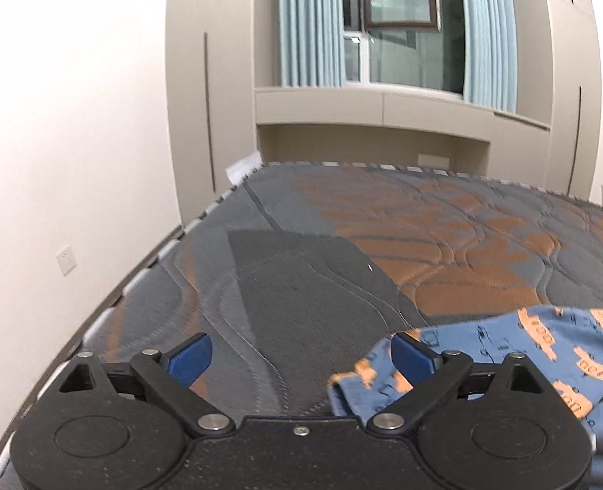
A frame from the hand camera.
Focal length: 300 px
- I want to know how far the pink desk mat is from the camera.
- Not in frame
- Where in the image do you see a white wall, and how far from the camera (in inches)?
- (59, 149), 33.6 in
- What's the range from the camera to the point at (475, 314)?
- 13.4 in
